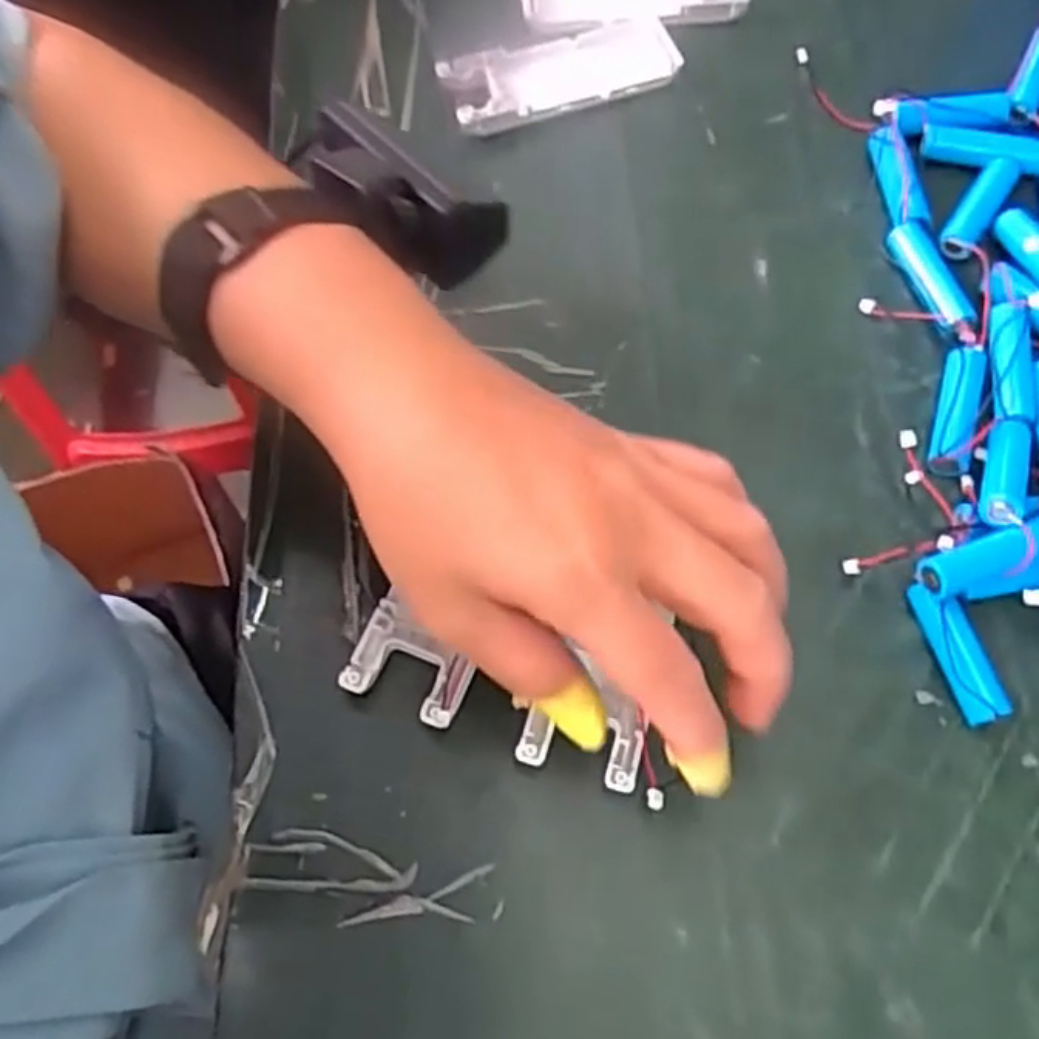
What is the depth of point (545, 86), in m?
0.42
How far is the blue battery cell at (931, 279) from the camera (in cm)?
38.4
